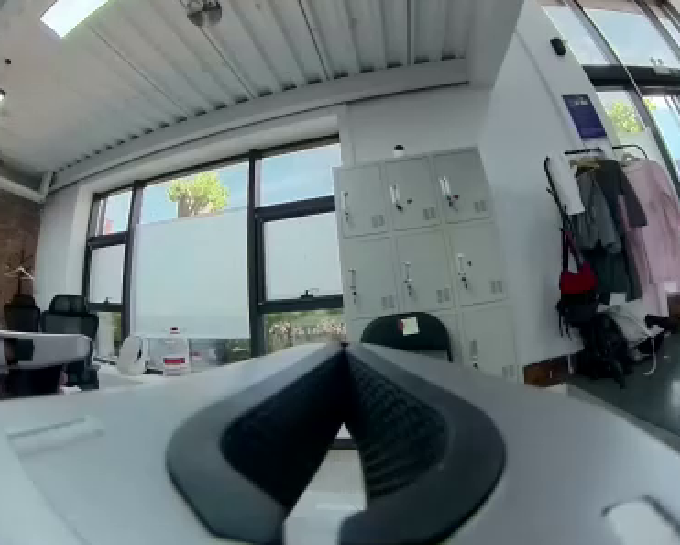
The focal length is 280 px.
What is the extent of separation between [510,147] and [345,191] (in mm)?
1398

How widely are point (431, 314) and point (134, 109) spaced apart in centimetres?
307.4

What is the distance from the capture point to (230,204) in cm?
257.3

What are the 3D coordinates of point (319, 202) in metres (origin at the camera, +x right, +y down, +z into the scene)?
(-0.178, -0.599, 2.327)

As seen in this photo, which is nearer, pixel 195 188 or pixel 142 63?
pixel 142 63

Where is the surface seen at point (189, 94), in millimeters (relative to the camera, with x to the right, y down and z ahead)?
(-1383, -1527, 1957)

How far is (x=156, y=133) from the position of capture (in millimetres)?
2358

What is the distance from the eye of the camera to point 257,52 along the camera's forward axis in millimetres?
1621

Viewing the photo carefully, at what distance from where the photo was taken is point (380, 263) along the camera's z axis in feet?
4.82

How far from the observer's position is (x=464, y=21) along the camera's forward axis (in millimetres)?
1405

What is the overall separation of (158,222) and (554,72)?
4344 millimetres

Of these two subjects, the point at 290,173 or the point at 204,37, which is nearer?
the point at 204,37

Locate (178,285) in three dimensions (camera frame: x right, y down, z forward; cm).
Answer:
(-160.1, 17.8, 258.0)

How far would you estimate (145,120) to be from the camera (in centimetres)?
219.1

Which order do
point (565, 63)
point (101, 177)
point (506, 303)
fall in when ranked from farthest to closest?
point (101, 177)
point (565, 63)
point (506, 303)

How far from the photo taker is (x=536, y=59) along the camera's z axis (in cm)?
173.6

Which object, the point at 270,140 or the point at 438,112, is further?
the point at 270,140

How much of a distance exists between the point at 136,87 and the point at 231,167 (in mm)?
1208

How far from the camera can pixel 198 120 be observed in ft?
7.38

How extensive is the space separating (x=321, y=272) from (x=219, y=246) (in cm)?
104.6

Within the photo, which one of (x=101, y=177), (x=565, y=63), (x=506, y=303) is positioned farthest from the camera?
(x=101, y=177)

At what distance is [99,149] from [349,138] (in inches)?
120.34

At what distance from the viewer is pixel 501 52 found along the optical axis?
1.45 meters
